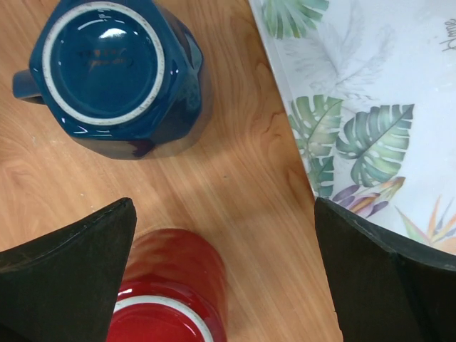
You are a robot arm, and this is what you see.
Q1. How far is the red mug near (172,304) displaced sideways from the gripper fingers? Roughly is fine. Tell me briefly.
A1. I'd say 2 centimetres left.

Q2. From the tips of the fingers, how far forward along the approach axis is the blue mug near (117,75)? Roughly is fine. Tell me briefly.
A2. About 2 centimetres.

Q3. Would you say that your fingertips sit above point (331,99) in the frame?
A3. No.

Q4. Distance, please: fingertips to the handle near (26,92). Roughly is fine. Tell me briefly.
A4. About 12 centimetres from the handle near (26,92).

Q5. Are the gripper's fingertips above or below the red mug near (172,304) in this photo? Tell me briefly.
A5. In the photo, the gripper's fingertips are above the red mug near (172,304).

